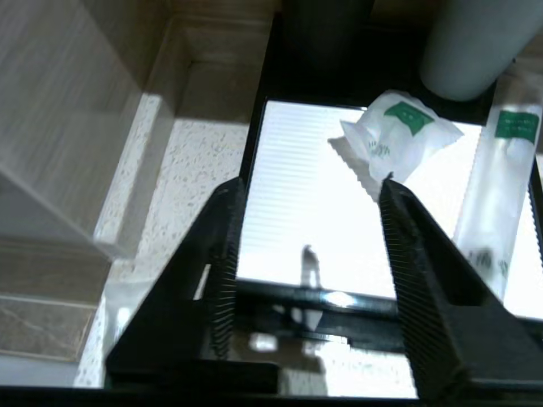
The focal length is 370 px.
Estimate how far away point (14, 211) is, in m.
0.21
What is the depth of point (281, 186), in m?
0.26
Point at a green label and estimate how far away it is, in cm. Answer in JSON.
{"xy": [406, 112], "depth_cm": 25.5}
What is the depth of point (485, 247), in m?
0.22
